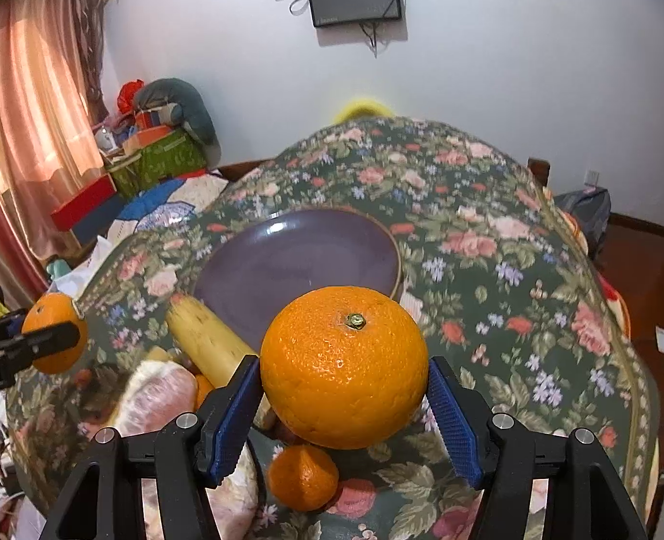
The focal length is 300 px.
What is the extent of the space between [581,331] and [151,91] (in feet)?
6.526

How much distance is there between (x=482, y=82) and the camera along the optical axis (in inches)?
41.41

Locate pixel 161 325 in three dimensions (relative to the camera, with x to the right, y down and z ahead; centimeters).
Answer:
(-16.5, 5.1, 25.3)

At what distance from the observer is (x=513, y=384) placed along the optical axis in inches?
6.88

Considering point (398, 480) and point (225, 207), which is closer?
point (398, 480)

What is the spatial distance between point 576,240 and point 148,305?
22.34 inches

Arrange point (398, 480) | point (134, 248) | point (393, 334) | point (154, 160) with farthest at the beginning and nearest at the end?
point (154, 160) → point (134, 248) → point (398, 480) → point (393, 334)

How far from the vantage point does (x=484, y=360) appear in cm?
18.8

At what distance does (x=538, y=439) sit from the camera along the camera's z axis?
0.057m

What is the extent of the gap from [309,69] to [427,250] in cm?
137.4

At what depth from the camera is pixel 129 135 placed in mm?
1305

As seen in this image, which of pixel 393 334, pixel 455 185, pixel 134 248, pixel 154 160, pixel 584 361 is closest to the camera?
pixel 393 334

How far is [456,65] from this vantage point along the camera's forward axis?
1.041 m

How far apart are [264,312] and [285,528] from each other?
0.174 meters

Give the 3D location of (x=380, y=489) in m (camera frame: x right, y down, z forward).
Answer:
(0.026, 0.119, 0.129)

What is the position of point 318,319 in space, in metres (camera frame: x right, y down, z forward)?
(-0.005, 0.017, 0.101)

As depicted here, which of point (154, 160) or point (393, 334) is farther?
point (154, 160)

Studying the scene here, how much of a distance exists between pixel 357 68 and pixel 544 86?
2.943 ft

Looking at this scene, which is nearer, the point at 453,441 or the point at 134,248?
the point at 453,441

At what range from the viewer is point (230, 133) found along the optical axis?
5.141 ft

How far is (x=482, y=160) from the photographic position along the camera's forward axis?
482mm

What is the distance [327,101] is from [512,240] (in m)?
1.337

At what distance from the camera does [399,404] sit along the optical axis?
0.089 m
